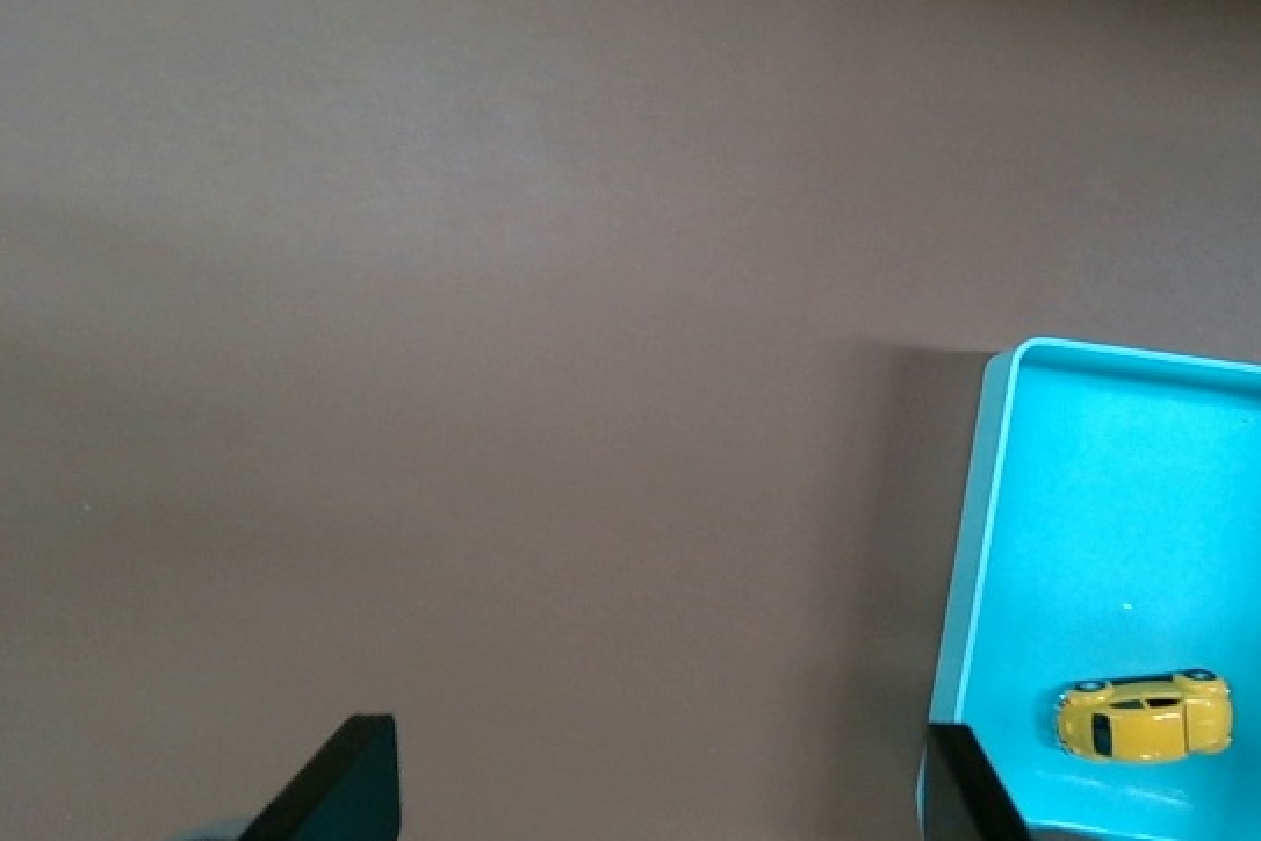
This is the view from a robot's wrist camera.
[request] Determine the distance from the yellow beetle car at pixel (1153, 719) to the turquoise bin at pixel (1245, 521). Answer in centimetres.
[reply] 13.7
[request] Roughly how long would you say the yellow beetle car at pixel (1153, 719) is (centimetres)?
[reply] 10.5
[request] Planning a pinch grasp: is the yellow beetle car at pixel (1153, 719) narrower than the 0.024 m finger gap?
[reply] Nope
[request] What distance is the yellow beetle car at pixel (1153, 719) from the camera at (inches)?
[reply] 21.1
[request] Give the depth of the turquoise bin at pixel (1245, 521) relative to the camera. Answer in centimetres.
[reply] 55.9
